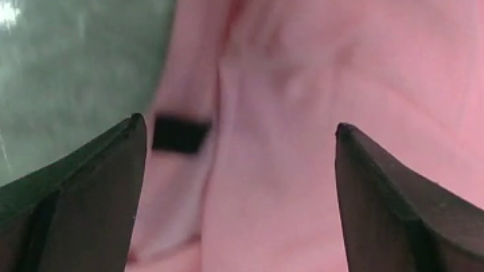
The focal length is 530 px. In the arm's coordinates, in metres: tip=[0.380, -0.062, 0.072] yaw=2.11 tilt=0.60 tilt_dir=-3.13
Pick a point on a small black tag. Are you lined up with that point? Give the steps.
Small black tag: at (176, 135)
Going straight down, the gripper lands at: (197, 65)
Gap right in the picture ≈ -0.010 m
Gap up in the picture ≈ -0.025 m
Picture right, in the arm's axes = (cos(yaw), sin(yaw)) = (cos(2.11), sin(2.11)) = (-0.513, 0.858)
Picture up, in the arm's axes = (-sin(yaw), cos(yaw)) = (-0.858, -0.513)
Move = gap right * picture right + gap up * picture up = -0.010 * (-0.513, 0.858) + (-0.025) * (-0.858, -0.513) = (0.027, 0.004) m
New position = tip + move = (0.380, -0.062) + (0.027, 0.004) = (0.407, -0.058) m
Distance to move = sqrt(0.027^2 + 0.004^2) = 0.027 m
Lined up (within 0.02 m)? 0.027 >= 0.02, so no
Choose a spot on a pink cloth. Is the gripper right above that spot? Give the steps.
Pink cloth: at (323, 14)
Going straight down, the gripper lands at: (197, 65)
Gap right in the picture ≈ 0.051 m
Gap up in the picture ≈ 0.016 m
Picture right, in the arm's axes = (cos(yaw), sin(yaw)) = (cos(2.11), sin(2.11)) = (-0.513, 0.858)
Picture up, in the arm's axes = (-sin(yaw), cos(yaw)) = (-0.858, -0.513)
Move = gap right * picture right + gap up * picture up = 0.051 * (-0.513, 0.858) + 0.016 * (-0.858, -0.513) = (-0.040, 0.036) m
New position = tip + move = (0.380, -0.062) + (-0.040, 0.036) = (0.340, -0.026) m
Distance to move = sqrt((-0.040)^2 + 0.036^2) = 0.054 m
Lined up (within 0.02 m)? 0.054 >= 0.02, so no
